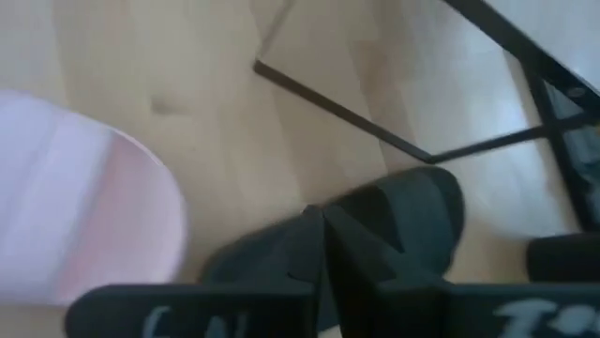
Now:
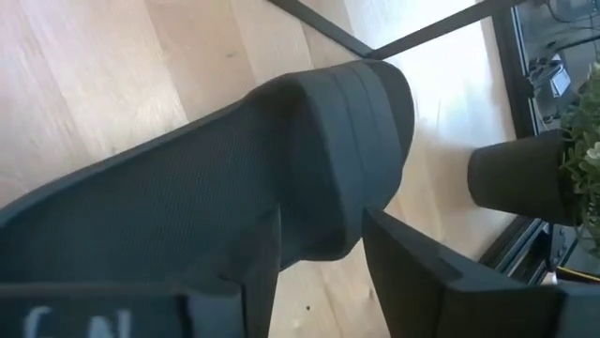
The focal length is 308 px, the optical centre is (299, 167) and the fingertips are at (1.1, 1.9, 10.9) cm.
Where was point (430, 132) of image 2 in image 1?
[485, 223]
